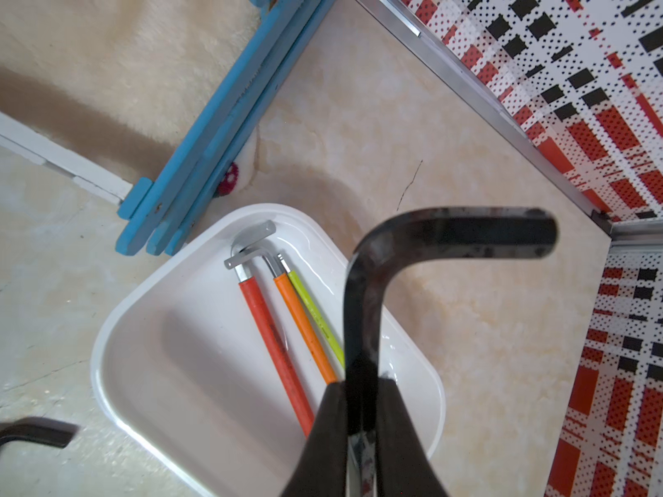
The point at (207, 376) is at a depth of 24.6 centimetres.
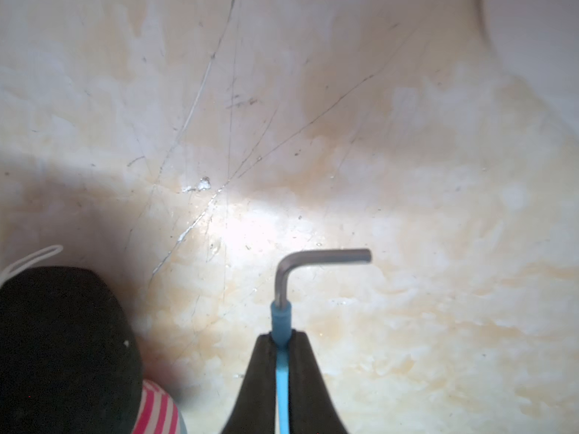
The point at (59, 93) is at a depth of 11.0 centimetres.
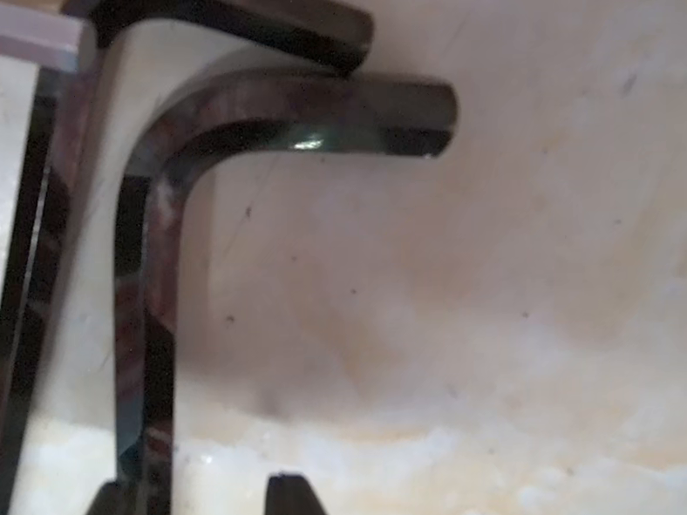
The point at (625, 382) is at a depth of 13.2 centimetres.
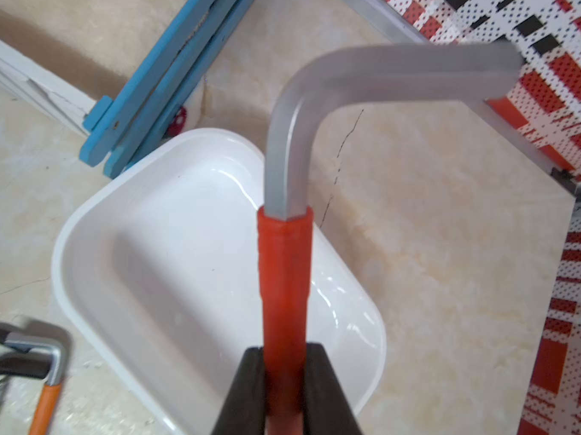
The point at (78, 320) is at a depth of 18.2 centimetres.
